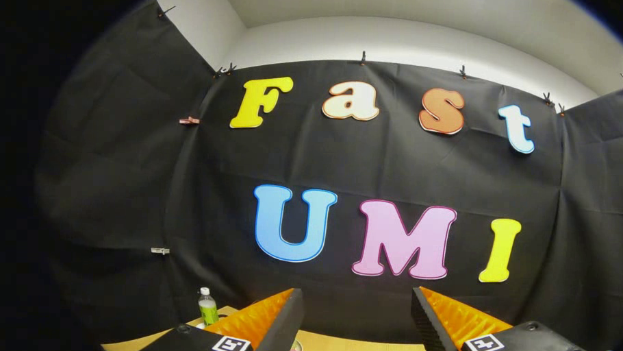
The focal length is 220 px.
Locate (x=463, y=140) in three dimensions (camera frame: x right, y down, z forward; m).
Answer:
(0.555, -0.169, 0.697)

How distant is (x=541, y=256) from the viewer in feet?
1.616

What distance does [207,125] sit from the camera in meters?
1.040

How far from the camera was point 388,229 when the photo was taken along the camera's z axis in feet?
2.320

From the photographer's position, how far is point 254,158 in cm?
91.7

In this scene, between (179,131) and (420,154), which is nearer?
(420,154)

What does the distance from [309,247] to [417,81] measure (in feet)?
2.902

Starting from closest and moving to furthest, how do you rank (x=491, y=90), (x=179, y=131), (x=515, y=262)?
(x=515, y=262)
(x=491, y=90)
(x=179, y=131)

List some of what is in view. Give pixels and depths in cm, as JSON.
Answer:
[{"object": "green-labelled bottle", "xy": [207, 306], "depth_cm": 56.2}, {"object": "black cloth wall", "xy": [383, 177], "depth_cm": 75.3}]

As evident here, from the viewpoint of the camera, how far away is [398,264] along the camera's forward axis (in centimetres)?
67.2

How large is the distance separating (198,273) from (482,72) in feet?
5.827

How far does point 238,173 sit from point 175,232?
499mm

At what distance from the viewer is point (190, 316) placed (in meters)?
0.815

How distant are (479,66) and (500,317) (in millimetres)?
1363

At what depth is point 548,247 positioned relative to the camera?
1.607ft

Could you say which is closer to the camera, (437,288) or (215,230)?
(437,288)

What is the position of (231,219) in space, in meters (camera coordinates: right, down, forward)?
(-0.351, 0.202, 0.903)

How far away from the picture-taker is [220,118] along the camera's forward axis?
1.024 metres
